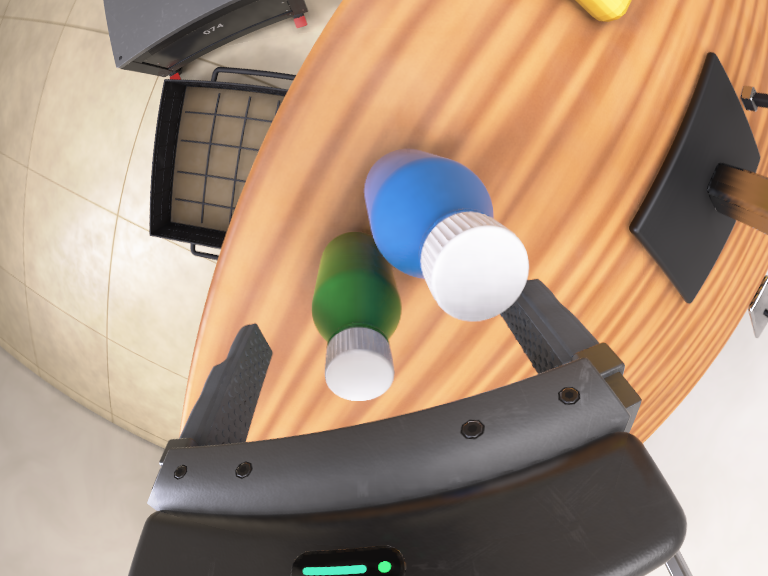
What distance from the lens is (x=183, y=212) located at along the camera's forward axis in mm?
915

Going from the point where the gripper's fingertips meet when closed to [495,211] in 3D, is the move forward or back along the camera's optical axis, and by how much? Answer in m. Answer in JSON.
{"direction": "forward", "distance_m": 0.072}

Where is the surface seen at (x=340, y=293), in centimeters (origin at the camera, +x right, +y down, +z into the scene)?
(-2.0, 0.3, 15.4)

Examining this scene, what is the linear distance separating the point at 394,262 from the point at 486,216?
0.05m

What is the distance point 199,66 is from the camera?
729mm

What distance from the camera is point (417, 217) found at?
0.376 ft

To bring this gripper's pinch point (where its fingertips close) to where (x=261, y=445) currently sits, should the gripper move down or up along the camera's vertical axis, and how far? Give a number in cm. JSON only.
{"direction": "down", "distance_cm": 2.7}

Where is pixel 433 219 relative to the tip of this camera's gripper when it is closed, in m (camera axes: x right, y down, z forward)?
(0.023, -0.033, -0.045)

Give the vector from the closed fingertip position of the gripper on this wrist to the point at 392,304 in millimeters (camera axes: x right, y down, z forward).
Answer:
(11, -2, 7)

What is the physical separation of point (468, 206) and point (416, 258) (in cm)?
2.7

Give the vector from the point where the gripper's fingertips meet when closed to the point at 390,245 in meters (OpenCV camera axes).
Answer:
(0.009, -0.027, -0.022)

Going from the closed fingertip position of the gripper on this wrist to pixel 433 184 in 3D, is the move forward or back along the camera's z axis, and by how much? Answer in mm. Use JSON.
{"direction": "back", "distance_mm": 36}

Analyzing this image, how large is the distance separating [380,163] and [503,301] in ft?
0.39

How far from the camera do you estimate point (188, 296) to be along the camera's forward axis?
1063 millimetres

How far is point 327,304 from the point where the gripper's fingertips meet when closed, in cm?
2.0

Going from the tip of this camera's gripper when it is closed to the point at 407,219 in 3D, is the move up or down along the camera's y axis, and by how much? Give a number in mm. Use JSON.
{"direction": "up", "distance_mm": 35}

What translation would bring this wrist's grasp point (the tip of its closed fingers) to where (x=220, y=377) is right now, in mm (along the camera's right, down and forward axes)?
(-59, 26, -36)

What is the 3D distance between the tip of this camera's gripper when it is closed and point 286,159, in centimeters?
11.7

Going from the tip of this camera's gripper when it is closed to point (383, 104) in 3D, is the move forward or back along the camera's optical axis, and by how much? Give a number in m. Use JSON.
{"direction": "forward", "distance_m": 0.033}

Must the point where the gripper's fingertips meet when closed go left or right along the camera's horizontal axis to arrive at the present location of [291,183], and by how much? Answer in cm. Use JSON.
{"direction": "left", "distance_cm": 5.4}
